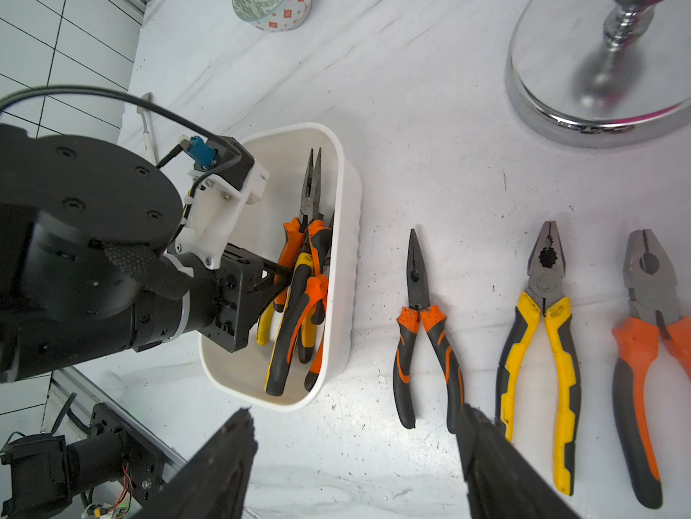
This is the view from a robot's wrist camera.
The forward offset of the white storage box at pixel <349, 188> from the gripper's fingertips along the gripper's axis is 0.200 m.
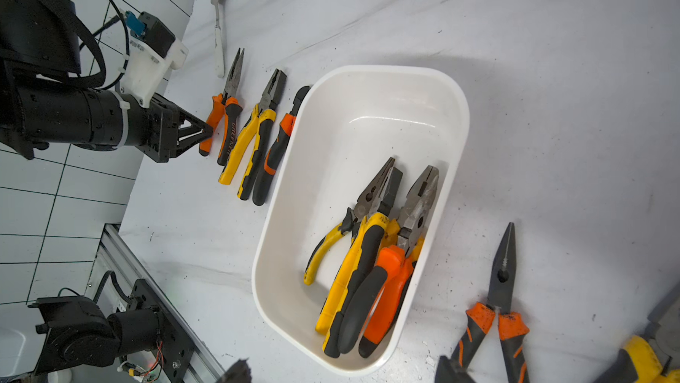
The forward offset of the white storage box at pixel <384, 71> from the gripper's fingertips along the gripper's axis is 0.194 m.
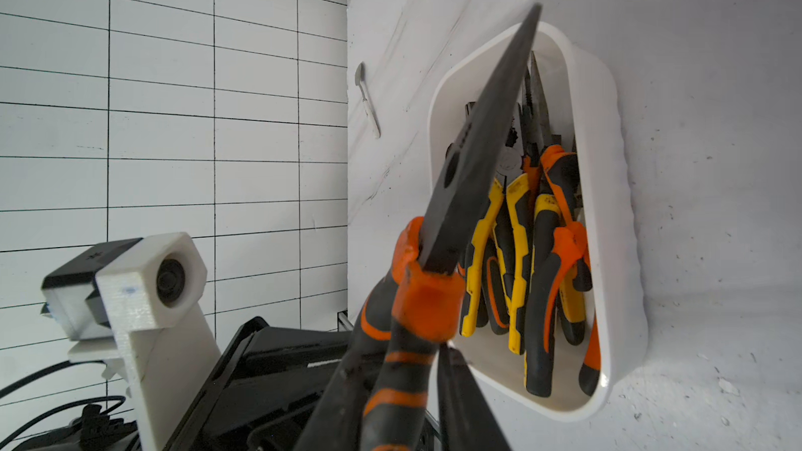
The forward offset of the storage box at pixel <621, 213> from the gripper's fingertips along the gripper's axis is 0.119 m.
